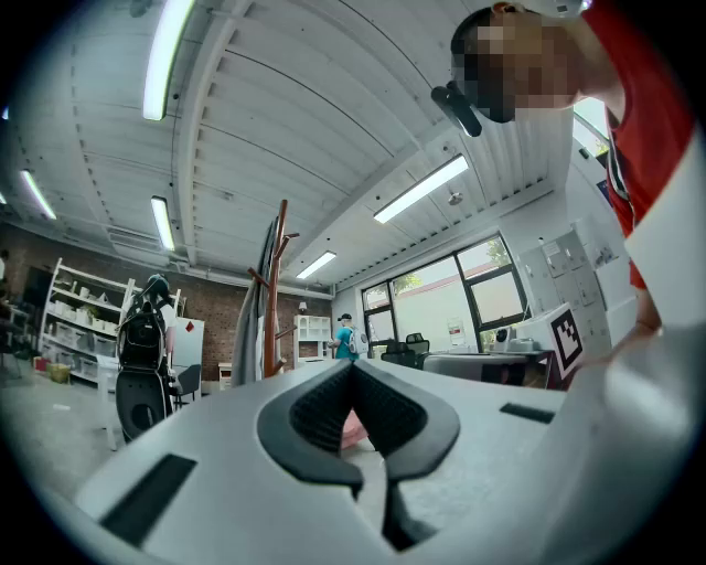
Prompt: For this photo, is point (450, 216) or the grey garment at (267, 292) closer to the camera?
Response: The grey garment at (267, 292).

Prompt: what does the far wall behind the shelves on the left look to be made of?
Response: It looks like brick.

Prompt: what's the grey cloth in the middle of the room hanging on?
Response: the wooden coat rack

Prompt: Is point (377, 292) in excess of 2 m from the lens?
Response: Yes.

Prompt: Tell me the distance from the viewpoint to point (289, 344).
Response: Roughly 3.53 m.

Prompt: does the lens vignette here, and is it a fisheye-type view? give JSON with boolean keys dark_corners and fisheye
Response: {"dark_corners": true, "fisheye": true}

